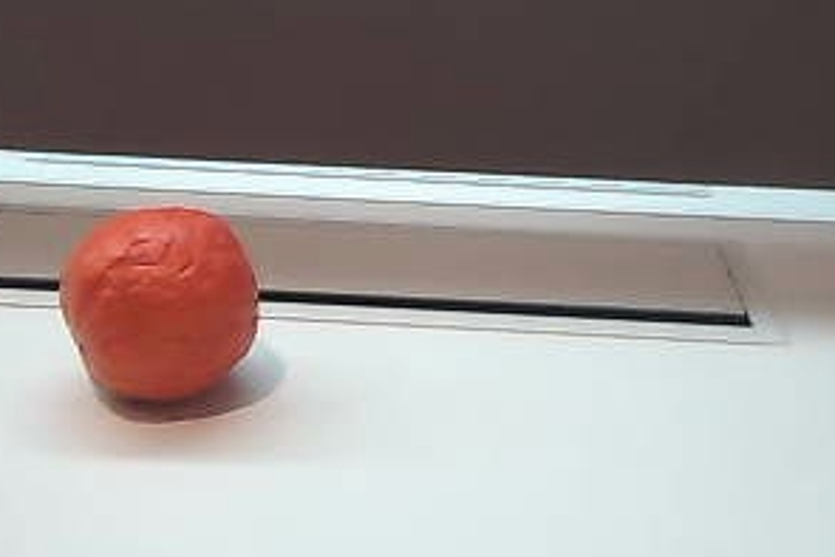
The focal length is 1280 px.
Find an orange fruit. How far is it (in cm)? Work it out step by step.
Pixel: (157, 286)
Endpoints: (60, 303), (256, 303)
Span in the image = 256 - 60 = 196 px
Physical span ≈ 7.0 cm
Depth = focal length * physical span / span in the image = 1280 * 7.0 / 196 = 45.7 cm
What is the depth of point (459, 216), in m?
0.671
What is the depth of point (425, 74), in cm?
65.5
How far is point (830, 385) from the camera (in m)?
0.518
